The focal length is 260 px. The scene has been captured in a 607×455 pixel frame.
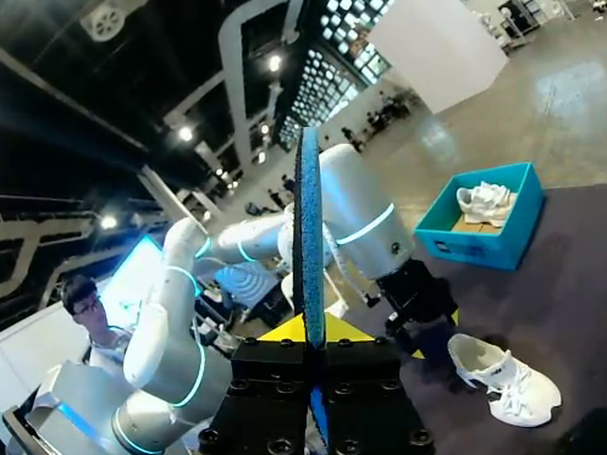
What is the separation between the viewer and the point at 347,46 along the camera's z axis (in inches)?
238.90

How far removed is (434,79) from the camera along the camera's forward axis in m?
4.669

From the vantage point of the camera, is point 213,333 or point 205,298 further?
point 205,298

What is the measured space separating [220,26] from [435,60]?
4985mm

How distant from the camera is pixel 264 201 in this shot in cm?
798.0

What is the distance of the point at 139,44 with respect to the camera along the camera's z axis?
335.9 centimetres

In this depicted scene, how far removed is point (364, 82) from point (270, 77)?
298.6 centimetres

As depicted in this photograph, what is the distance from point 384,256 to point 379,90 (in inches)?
308.12

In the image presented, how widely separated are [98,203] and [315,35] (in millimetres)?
7947

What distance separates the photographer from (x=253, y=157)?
791.5 cm

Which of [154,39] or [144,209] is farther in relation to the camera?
[144,209]

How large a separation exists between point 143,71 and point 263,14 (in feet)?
10.712

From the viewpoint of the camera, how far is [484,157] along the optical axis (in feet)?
8.034

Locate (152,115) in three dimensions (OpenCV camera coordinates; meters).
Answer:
(-3.833, -2.752, 5.177)

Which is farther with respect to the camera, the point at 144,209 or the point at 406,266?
the point at 144,209

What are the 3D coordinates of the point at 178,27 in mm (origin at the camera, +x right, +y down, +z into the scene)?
(-2699, -4134, 3681)

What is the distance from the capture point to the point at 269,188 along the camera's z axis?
7995mm

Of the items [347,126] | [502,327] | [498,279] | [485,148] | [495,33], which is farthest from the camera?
[347,126]

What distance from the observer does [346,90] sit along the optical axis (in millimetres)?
7137

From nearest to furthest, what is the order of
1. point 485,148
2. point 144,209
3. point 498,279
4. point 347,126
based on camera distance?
point 498,279 → point 485,148 → point 144,209 → point 347,126

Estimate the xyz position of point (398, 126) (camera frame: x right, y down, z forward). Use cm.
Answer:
(279.8, -300.0, 682.1)

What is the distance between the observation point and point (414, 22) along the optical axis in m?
3.849

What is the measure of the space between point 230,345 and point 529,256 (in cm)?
406.8
